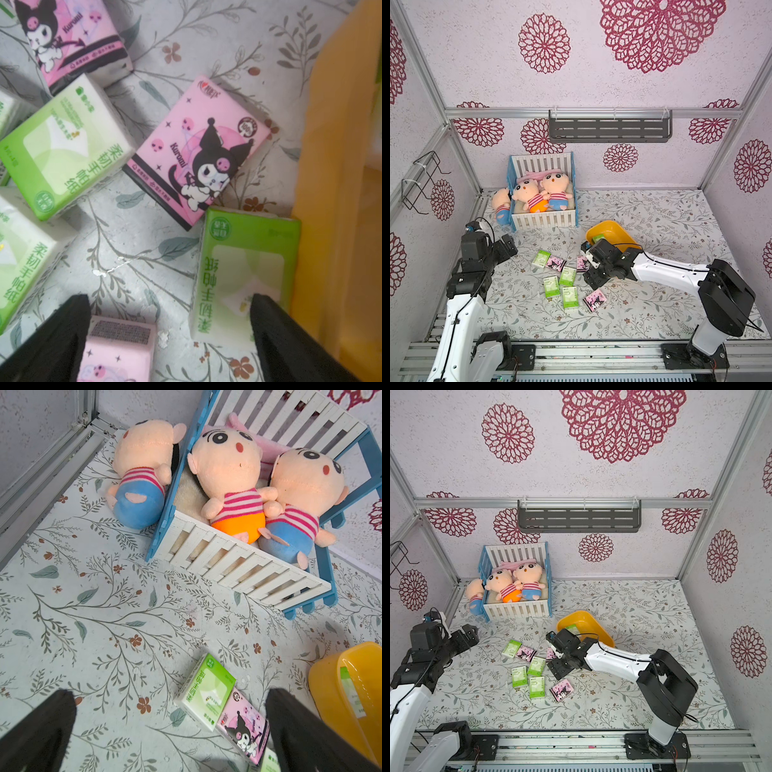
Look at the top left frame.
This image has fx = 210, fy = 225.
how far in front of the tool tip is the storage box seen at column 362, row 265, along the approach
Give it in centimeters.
4.3 centimeters
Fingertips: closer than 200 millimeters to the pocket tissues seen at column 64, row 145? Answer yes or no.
yes
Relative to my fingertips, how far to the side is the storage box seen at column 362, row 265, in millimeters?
right 126 millimeters
